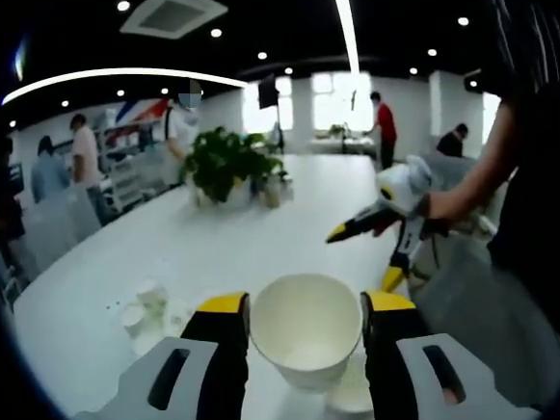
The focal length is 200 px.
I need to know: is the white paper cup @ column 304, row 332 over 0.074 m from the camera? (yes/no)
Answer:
yes
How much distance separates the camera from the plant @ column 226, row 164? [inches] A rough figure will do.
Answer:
26 in
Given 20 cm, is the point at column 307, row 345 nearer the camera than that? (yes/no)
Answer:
yes
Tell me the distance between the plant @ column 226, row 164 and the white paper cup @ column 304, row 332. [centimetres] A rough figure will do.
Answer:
63 cm
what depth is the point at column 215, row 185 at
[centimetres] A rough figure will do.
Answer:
71 cm
